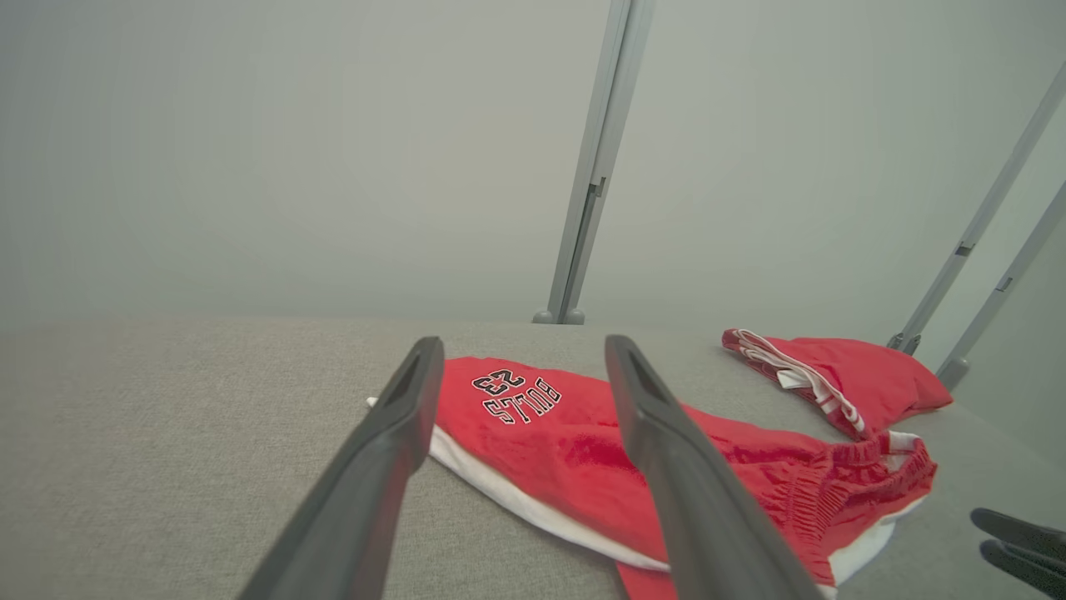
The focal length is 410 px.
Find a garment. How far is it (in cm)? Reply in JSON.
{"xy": [871, 386], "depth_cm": 38.5}
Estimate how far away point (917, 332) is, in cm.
105.0
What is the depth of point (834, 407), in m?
0.37
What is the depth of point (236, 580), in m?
0.18
